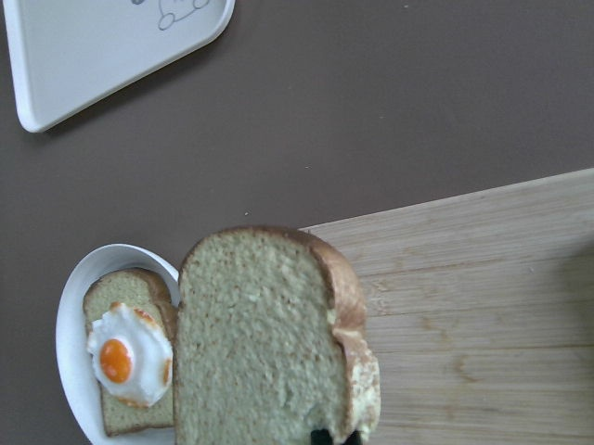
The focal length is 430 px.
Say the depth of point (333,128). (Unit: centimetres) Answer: Somewhere near 28.0 cm.
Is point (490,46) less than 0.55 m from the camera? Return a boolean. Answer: True
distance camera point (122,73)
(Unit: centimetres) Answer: 36.4 cm.
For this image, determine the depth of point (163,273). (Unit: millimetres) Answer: Looks like 330 mm.
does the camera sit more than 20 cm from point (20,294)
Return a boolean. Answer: True
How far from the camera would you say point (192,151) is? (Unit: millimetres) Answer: Depth: 333 mm.
